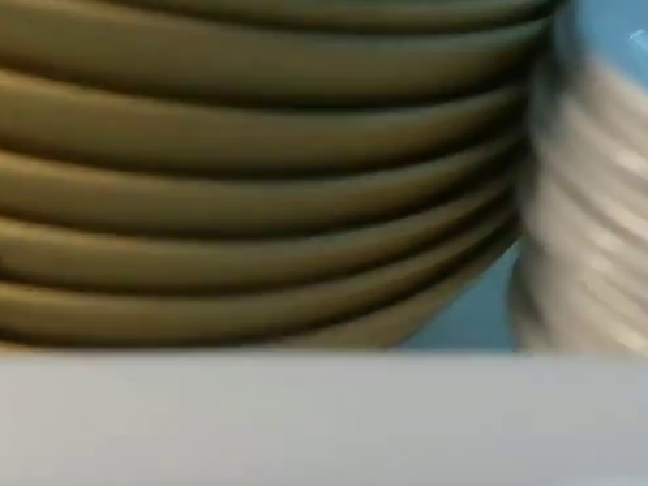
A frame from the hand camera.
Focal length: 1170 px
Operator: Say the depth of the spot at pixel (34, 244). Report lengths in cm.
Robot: 25.4 centimeters
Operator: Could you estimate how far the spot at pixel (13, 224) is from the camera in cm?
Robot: 25.4 centimeters
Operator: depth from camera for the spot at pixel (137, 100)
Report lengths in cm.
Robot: 23.7 centimeters
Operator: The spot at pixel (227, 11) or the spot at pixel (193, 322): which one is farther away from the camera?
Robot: the spot at pixel (193, 322)
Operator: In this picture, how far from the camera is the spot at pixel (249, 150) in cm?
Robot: 24.7 centimeters
